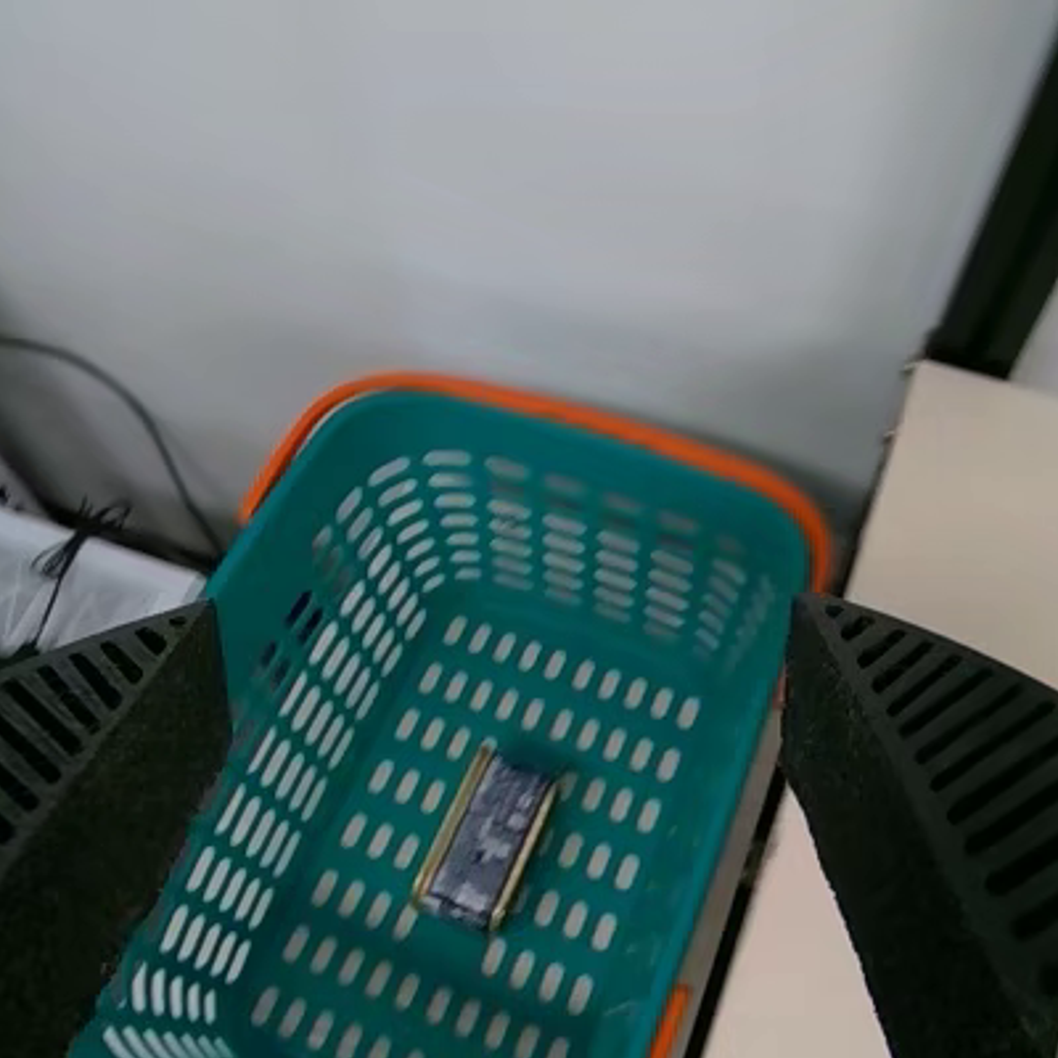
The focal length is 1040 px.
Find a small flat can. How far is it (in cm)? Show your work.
Pixel: (482, 837)
Edges: (450, 920), (520, 766)
Size in the image = √((520 - 450)² + (920 - 766)²) = 169 px
Physical size ≈ 9.5 cm
Distance = focal length · physical size / size in the image = 1040 · 9.5 / 169 = 58.5 cm
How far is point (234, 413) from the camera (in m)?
0.922
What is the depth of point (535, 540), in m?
0.643
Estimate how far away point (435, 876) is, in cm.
57.8
